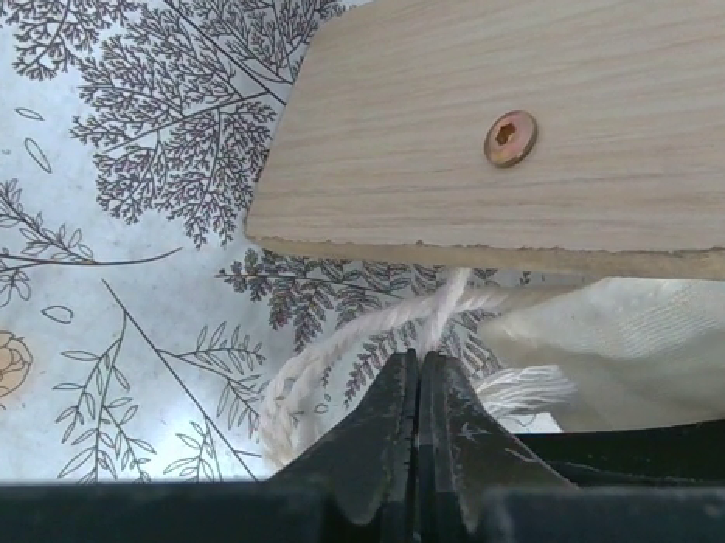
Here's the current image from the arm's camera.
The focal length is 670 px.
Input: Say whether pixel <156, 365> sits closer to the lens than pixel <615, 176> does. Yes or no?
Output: no
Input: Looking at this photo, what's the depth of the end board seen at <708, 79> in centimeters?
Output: 9.7
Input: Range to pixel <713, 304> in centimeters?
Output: 13.8
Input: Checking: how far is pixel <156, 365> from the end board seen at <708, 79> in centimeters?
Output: 15.4
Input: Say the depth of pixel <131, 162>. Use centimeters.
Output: 18.4
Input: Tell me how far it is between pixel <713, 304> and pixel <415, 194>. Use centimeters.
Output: 7.0
